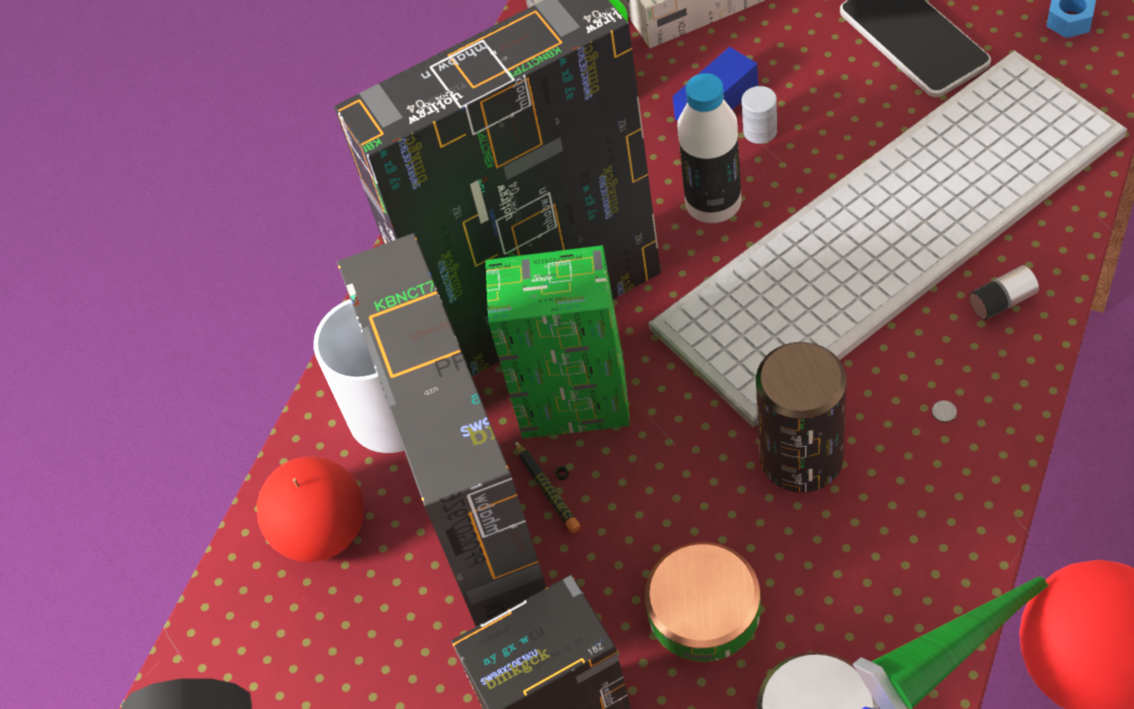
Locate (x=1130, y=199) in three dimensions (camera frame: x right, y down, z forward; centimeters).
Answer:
(74.3, -20.4, 214.3)

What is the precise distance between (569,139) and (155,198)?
5.421ft

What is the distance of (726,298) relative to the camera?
1.363 m

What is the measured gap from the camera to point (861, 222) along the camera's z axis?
1388 millimetres

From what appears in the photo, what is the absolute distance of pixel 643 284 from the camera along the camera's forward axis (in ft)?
4.587

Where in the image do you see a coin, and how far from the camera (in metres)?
(943, 411), 1.292 metres

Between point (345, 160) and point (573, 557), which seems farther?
point (345, 160)

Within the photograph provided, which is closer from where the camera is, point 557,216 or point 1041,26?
point 557,216

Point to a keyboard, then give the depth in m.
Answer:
(889, 228), 1.377 m

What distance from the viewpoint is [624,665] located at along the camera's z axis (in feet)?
3.976

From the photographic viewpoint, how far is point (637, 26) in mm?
1554

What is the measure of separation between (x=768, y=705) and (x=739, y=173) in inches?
18.73

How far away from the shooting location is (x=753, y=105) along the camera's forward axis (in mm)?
1433

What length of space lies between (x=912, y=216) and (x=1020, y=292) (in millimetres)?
117

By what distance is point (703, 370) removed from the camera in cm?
132.7

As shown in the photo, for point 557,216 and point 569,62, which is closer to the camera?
point 569,62

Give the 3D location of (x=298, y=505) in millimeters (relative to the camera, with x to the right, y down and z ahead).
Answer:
(-204, 115, 1235)

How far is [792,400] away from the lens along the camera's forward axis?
46.31 inches

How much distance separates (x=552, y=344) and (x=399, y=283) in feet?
0.608
